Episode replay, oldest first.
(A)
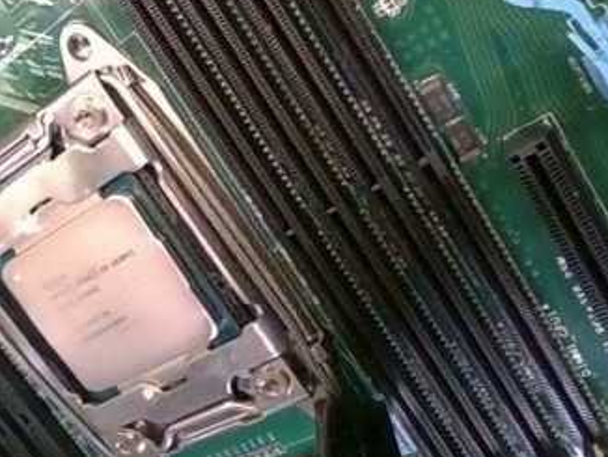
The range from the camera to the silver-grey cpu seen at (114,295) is 16.2cm.
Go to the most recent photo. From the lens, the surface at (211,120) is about 14.3cm away.
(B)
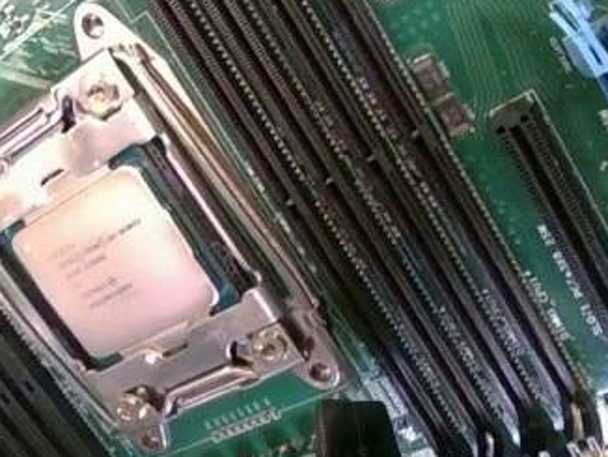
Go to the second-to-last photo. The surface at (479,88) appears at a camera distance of 13.2cm.
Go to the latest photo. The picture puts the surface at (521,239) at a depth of 15.4cm.
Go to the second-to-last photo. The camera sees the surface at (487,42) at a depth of 12.8cm.
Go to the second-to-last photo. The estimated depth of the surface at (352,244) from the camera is 14.6cm.
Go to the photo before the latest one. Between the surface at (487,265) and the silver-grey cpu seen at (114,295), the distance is 8.0cm.
